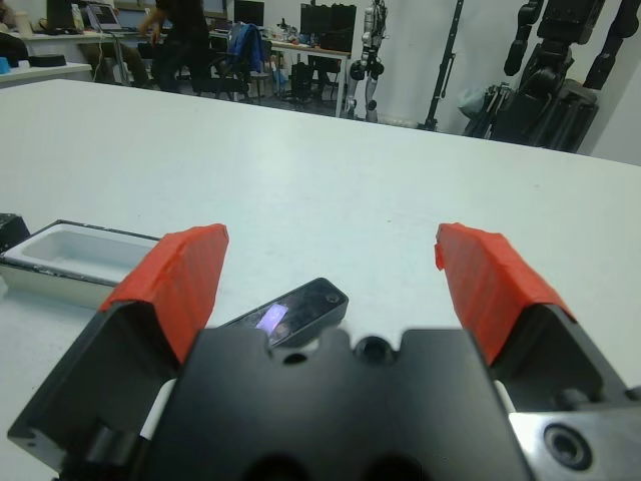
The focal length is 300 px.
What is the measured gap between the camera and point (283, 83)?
3.918m

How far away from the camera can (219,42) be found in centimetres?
299.3

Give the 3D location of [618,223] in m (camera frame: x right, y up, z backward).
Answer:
(0.349, 0.043, -0.355)

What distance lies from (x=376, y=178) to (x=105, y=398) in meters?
0.367

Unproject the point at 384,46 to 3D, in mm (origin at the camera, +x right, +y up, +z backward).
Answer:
(534, 2108, -2947)

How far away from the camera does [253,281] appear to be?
0.202 metres

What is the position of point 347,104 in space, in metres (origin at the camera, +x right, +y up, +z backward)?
(0.184, 1.687, -3.256)

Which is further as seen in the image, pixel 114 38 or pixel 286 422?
pixel 114 38

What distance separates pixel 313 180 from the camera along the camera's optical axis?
35.7cm

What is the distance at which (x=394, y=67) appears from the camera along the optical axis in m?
3.001

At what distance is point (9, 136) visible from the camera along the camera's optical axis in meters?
0.384

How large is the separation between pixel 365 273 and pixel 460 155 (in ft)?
1.379

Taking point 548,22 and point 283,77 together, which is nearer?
point 548,22

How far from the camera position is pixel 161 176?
1.058ft

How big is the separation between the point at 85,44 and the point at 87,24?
15.3 centimetres

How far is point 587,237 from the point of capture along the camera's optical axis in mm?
311

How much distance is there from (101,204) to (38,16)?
320.3 cm

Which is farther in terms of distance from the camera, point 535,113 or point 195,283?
point 535,113

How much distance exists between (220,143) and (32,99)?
44.4cm

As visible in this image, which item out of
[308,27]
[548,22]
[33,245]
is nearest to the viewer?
[33,245]

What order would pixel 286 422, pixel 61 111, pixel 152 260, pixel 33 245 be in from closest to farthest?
pixel 286 422 → pixel 152 260 → pixel 33 245 → pixel 61 111

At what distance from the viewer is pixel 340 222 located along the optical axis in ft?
0.922

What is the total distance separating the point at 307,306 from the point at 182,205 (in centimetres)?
18.2
